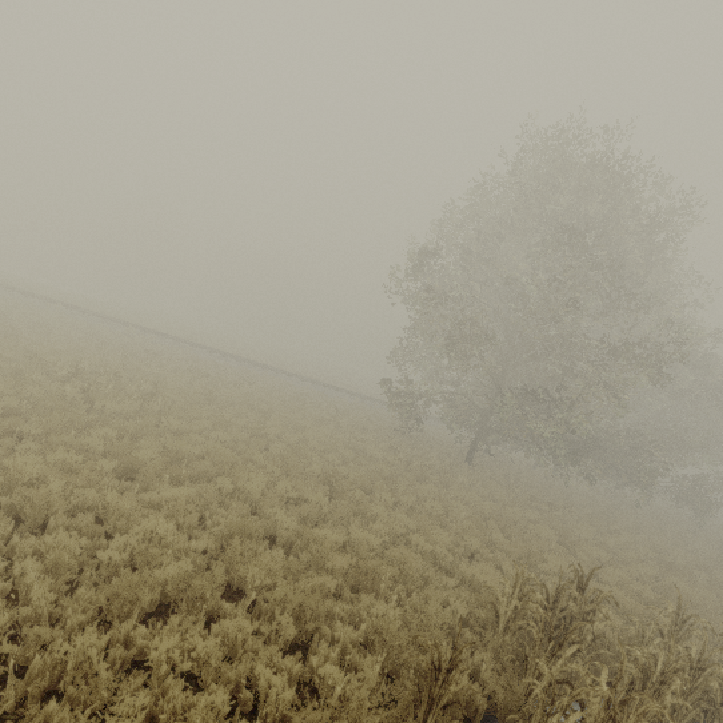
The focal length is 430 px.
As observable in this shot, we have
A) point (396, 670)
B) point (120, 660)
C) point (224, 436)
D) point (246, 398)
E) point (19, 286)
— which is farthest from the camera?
point (19, 286)

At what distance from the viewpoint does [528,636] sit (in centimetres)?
811

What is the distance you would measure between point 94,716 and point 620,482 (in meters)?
31.5

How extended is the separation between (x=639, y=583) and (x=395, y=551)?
8.97 metres

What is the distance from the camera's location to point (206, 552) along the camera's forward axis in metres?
7.80

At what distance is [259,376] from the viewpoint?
96.5 ft

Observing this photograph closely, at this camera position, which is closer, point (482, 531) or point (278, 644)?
point (278, 644)

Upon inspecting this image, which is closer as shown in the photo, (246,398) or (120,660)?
(120,660)

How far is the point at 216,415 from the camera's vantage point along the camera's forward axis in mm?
15844

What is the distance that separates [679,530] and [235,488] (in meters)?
28.0

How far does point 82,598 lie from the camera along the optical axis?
5.44 meters

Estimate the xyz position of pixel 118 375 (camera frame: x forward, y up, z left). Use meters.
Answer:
(15.44, -0.51, 9.03)

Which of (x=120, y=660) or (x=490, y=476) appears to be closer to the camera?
(x=120, y=660)

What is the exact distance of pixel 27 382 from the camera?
11450mm

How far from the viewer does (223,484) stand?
31.6ft

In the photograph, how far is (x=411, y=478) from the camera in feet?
53.1

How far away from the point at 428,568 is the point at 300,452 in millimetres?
5494

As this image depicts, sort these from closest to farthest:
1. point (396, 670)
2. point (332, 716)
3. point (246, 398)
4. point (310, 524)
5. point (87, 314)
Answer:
point (332, 716) → point (396, 670) → point (310, 524) → point (246, 398) → point (87, 314)

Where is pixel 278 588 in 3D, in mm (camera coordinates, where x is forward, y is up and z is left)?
(6264, -3265, 1215)

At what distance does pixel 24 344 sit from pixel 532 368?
938 inches
